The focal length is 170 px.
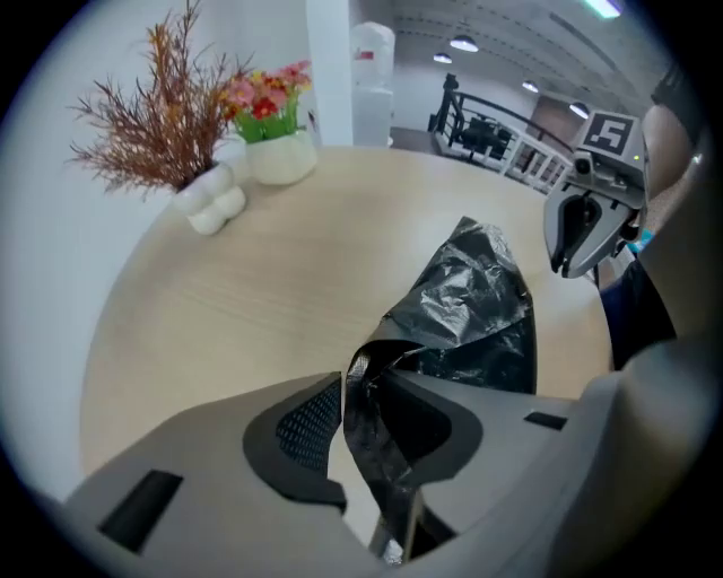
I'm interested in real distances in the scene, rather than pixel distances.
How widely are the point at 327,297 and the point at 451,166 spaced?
383 millimetres

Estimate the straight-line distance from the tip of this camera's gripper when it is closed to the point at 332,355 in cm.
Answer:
4.4

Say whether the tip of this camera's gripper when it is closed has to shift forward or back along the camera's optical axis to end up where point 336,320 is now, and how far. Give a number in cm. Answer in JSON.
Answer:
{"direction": "forward", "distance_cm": 4.5}

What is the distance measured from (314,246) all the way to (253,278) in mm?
80

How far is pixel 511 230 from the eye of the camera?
21.0 cm

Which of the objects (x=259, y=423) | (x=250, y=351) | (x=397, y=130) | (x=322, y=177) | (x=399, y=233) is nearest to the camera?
(x=259, y=423)

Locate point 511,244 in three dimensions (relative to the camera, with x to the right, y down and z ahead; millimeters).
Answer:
(223, -63, 196)

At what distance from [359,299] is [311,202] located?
172 mm

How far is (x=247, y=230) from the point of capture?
21.6cm

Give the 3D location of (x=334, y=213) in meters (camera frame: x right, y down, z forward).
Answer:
(-0.032, -0.100, 0.221)

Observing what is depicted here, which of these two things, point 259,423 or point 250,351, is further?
point 250,351

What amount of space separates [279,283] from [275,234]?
0.261 feet

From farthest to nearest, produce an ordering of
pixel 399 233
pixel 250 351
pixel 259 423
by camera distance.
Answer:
1. pixel 399 233
2. pixel 250 351
3. pixel 259 423

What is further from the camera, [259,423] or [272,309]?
[272,309]

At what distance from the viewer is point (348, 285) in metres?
0.171

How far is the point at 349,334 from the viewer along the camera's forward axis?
14.9 cm

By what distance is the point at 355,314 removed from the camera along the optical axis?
0.157 metres

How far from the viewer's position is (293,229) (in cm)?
21.0

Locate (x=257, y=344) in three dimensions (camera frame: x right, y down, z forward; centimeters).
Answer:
(-9.7, 5.5, 14.5)

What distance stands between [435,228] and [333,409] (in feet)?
0.727

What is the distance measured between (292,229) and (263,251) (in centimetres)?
4.6

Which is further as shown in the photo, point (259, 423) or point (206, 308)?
point (206, 308)

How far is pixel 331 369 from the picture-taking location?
0.445 ft

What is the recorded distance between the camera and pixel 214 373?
13.1cm

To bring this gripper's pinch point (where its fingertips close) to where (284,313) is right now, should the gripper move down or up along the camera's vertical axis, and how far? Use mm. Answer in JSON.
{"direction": "up", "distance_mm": 28}

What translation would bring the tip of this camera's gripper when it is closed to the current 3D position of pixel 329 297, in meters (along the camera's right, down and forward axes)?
(-0.036, -0.043, 0.056)

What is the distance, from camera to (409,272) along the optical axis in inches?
6.90
